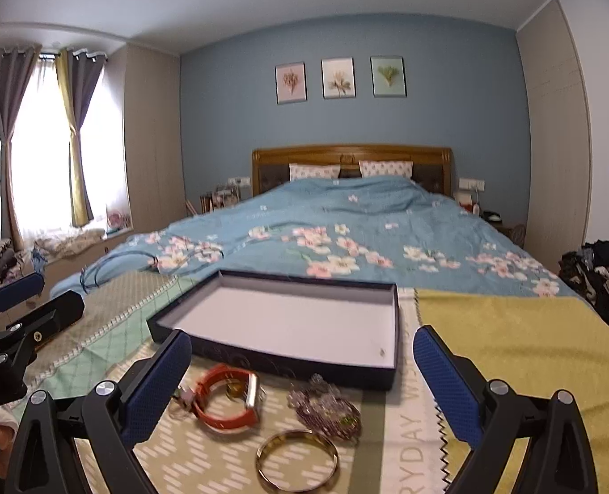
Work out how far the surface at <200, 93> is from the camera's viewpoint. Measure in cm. 254.6 cm
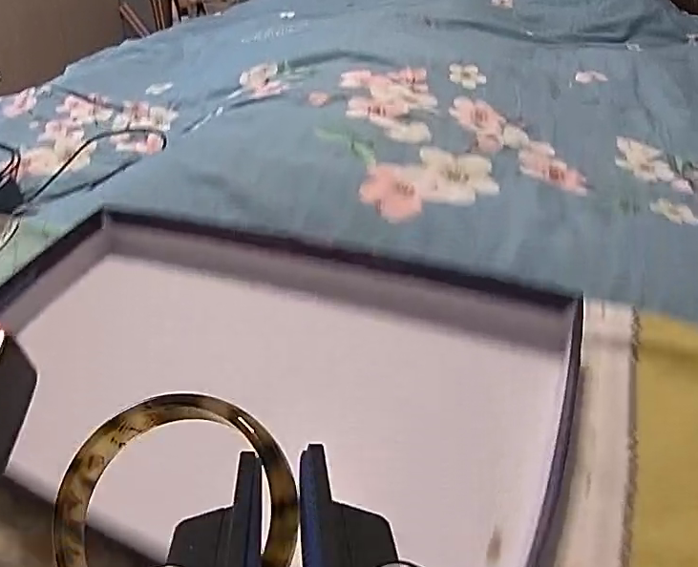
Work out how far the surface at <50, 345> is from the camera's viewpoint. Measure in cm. 29.7 cm
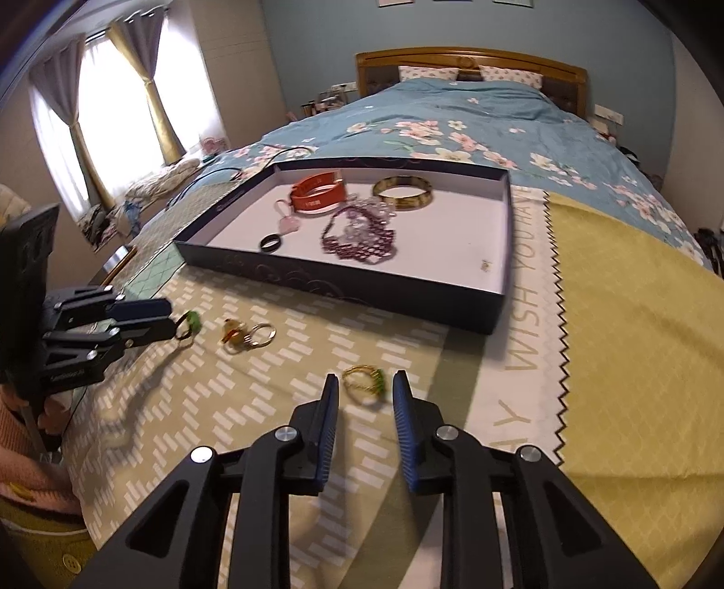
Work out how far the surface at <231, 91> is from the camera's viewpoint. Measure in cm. 166.7 cm
